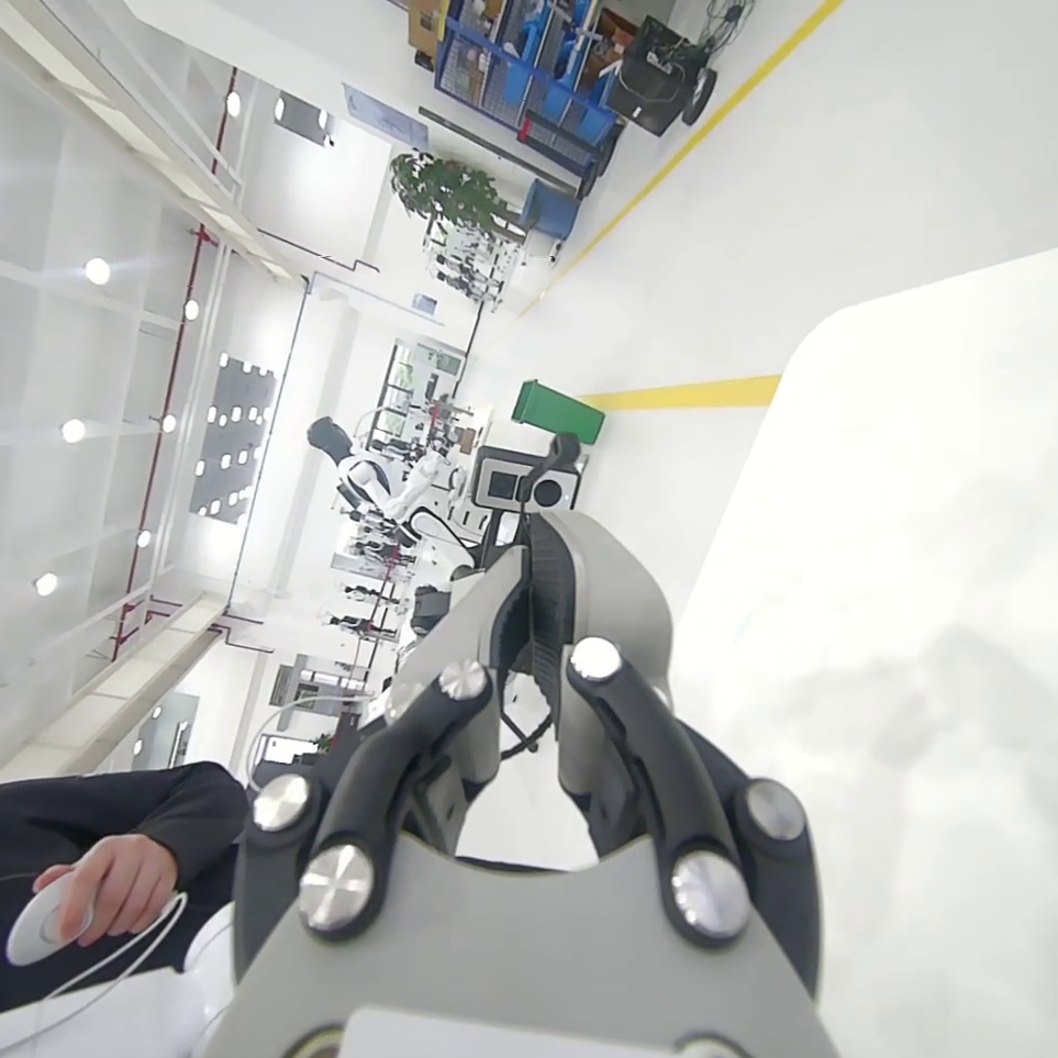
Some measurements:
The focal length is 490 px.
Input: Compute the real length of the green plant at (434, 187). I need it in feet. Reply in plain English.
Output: 4.0 ft.
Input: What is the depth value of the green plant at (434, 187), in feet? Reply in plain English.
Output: 16.4 ft, roughly.
